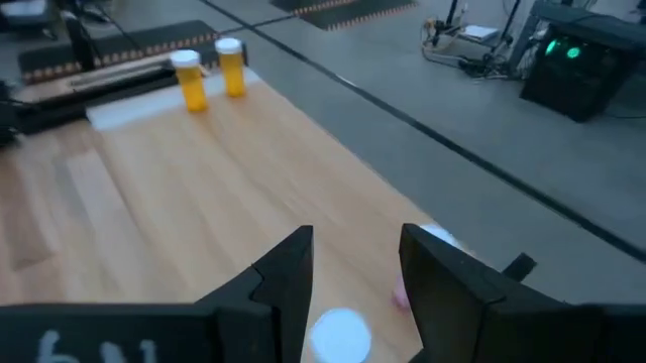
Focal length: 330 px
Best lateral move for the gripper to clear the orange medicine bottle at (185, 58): right.
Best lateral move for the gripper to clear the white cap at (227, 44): right.
